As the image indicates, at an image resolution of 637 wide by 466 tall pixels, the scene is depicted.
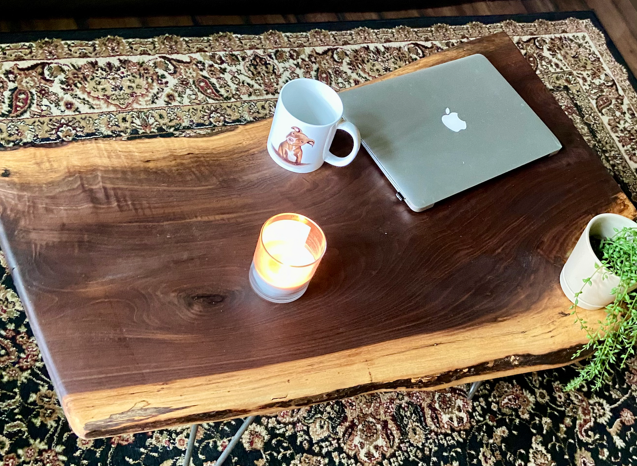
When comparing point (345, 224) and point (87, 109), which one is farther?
point (87, 109)

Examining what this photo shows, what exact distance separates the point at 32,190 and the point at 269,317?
0.39 meters

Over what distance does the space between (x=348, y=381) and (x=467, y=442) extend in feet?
2.02

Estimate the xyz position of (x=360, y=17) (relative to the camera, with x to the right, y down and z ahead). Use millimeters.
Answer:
(138, -705, 1966)

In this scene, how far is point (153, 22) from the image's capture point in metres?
1.75

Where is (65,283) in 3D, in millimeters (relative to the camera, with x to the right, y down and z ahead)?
(-343, 69, 812)

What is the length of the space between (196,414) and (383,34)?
4.91ft

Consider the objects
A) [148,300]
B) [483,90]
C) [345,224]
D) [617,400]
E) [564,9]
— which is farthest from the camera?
[564,9]

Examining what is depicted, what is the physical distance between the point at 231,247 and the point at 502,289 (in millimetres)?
448

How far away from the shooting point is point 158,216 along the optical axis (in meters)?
0.91

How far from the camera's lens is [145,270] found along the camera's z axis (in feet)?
2.80

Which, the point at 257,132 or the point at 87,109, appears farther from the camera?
the point at 87,109

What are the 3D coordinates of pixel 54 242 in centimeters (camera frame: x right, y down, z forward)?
(-37, 1, 84)

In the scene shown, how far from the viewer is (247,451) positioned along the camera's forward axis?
1.20 metres

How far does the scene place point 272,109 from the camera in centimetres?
168

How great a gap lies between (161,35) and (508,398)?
4.41 ft

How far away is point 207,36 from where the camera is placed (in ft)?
5.75

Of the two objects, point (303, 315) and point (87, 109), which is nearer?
point (303, 315)

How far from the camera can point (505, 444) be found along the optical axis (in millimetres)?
1323

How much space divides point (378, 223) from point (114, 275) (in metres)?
0.42

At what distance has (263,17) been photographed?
1.86 metres

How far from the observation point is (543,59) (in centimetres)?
203

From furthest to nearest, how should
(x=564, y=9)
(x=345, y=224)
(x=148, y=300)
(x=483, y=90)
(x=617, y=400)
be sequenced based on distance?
(x=564, y=9), (x=617, y=400), (x=483, y=90), (x=345, y=224), (x=148, y=300)
